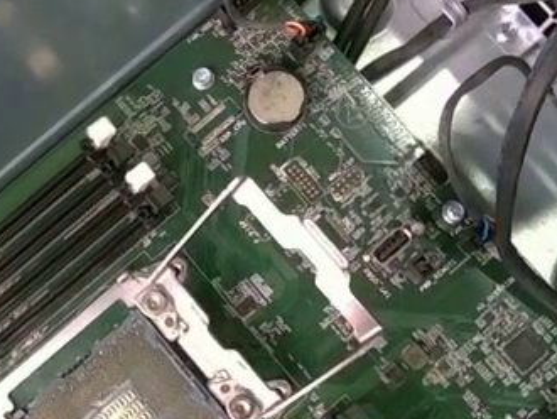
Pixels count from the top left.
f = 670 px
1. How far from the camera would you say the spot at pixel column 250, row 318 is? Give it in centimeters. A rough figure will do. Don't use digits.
Twenty-three centimetres
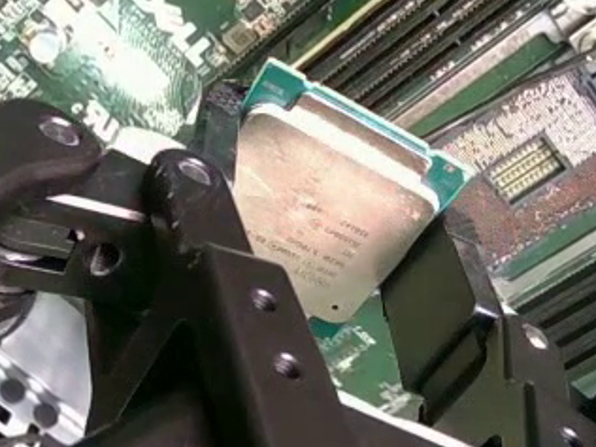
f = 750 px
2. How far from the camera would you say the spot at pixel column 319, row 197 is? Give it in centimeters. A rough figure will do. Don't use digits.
Fifteen centimetres
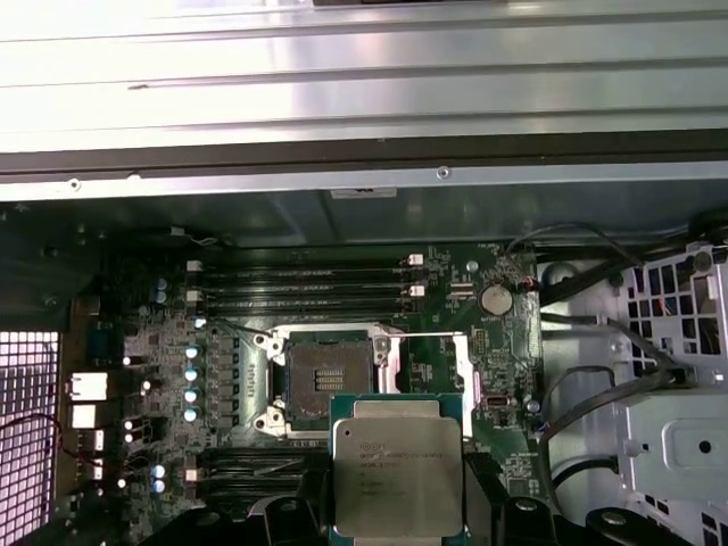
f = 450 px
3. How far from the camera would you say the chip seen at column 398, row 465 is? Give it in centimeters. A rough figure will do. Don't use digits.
Fifteen centimetres
